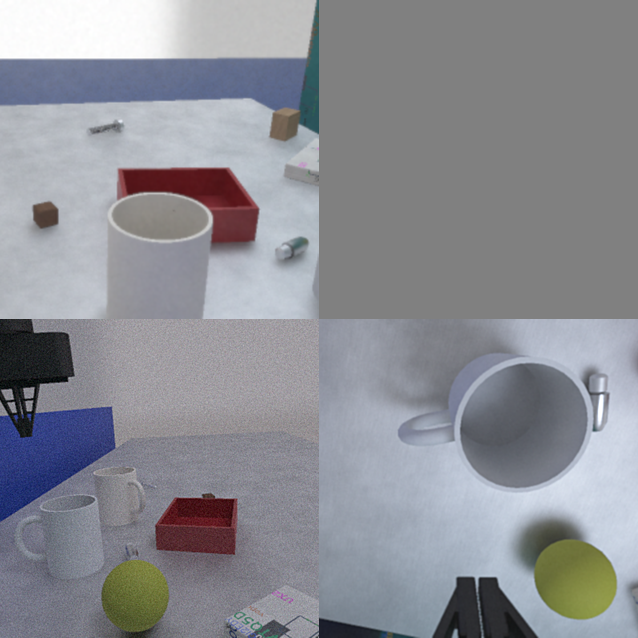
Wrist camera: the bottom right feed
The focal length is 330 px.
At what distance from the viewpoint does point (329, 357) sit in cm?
24.3

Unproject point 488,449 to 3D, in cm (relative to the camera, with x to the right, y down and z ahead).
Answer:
(0.8, -2.3, 26.9)

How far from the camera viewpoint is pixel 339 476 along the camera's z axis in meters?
0.278

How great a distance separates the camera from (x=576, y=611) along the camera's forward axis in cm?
27.7

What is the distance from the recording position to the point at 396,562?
31.8 cm

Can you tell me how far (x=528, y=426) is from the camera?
10.97 inches

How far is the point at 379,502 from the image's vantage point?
0.292 metres

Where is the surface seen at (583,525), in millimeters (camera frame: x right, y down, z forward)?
(96, 43, 325)

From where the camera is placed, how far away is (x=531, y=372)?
0.863 ft

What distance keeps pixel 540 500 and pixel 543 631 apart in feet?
0.515

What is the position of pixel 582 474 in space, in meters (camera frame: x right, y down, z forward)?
(0.090, -0.003, 0.305)

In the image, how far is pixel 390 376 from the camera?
25.4 centimetres

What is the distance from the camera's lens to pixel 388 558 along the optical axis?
31.5cm
